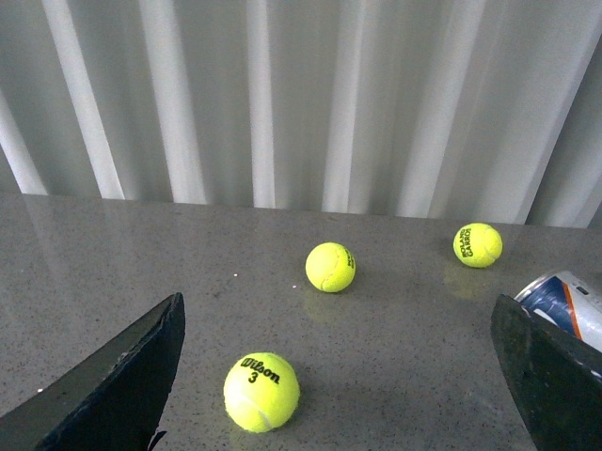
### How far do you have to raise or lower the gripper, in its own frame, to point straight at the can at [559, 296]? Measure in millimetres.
The gripper should go 141 millimetres down.

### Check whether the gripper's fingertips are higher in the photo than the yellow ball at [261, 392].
Yes.

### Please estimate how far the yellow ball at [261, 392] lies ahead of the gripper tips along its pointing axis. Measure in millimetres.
132 millimetres or so.

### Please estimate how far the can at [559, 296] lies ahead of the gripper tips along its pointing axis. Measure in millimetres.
173 millimetres or so.

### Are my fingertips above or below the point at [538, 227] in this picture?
In the picture, the fingertips are below the point at [538, 227].

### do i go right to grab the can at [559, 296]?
Yes

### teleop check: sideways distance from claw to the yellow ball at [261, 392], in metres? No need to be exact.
My estimate is 0.04 metres left.

